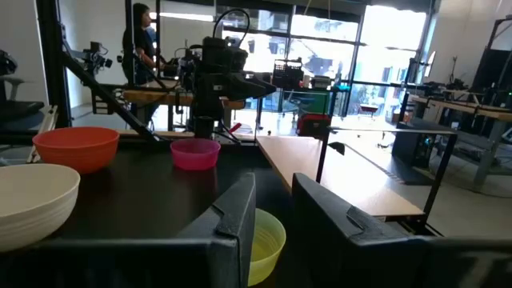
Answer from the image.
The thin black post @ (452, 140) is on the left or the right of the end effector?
right

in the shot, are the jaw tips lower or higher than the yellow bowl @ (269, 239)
higher

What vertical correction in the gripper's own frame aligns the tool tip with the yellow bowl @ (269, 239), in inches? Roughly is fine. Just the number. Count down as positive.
7

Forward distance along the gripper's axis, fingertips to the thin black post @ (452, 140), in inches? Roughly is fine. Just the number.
10

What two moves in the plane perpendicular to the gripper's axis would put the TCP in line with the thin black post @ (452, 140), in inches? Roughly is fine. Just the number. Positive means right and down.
(11, 3)

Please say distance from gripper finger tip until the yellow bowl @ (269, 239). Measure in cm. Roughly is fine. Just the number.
25

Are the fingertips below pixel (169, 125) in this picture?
yes

